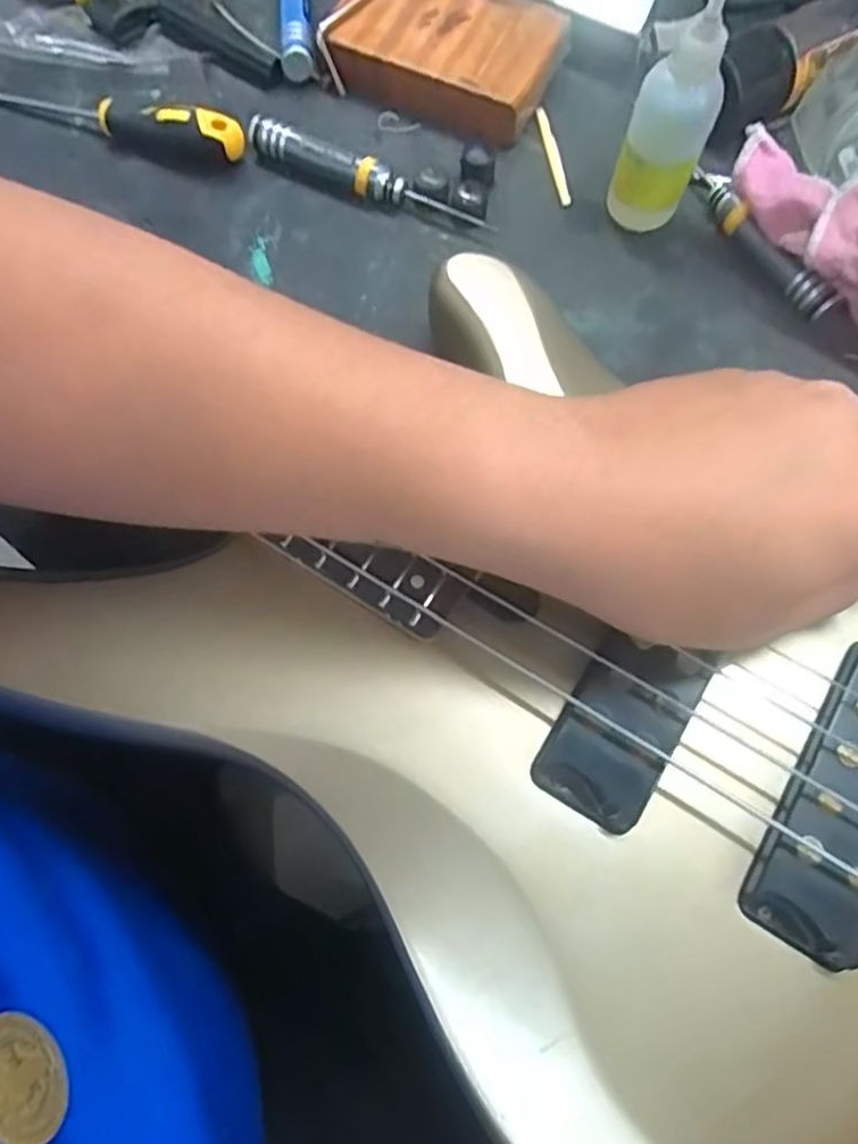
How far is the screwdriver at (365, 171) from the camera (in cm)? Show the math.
Opposite edges: (248, 138), (484, 218)
Real size across the line of sight ≈ 13.2 cm
Apparent size = √((484 − 248)² + (218 − 138)²) = 249 px
Focal length ≈ 700 px
Distance from the camera = focal length × real size ÷ apparent size = 700 × 13.2 ÷ 249 = 37.1 cm
